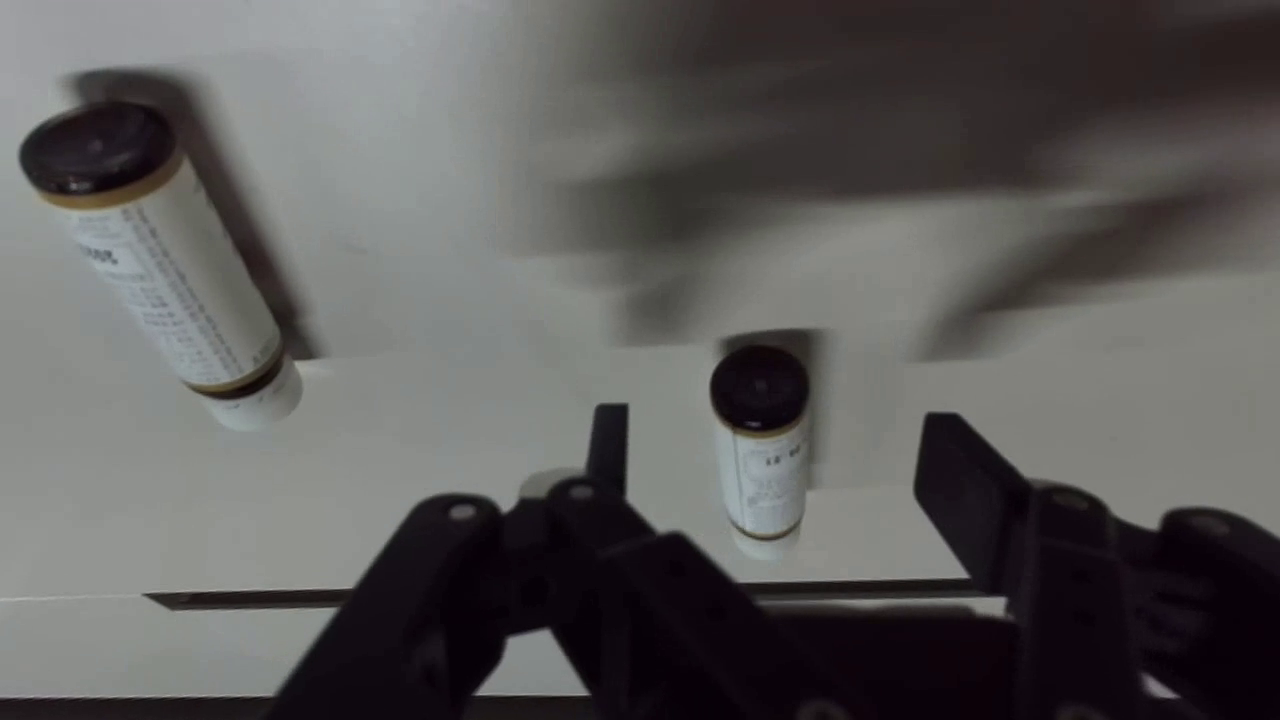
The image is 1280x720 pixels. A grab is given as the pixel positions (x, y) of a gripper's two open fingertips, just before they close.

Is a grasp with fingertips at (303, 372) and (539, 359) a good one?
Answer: No

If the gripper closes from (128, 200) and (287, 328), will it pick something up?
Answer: No

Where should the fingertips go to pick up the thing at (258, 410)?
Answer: [[103, 298], [365, 296]]

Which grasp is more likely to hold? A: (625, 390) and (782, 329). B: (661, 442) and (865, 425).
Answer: B

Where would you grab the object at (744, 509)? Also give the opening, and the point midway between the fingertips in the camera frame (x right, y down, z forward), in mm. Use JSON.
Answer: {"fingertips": [[682, 446], [841, 441]], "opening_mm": 44, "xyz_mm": [33, 23, 208]}

